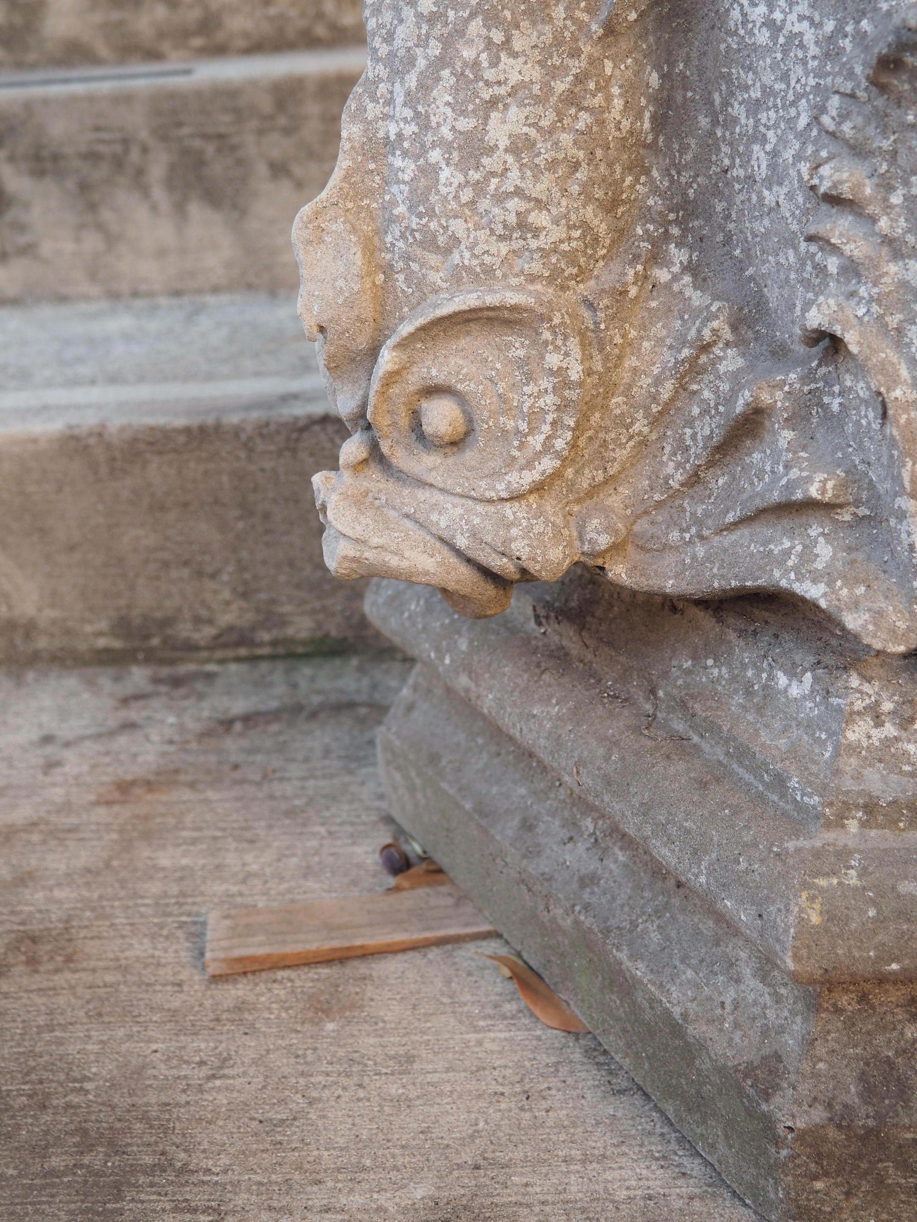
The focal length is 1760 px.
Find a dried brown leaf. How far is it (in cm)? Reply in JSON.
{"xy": [538, 994], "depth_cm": 111.3}
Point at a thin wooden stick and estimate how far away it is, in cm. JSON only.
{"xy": [339, 929], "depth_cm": 117.3}
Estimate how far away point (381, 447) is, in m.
1.005
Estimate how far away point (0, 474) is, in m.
1.452
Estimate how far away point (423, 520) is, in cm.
99.9
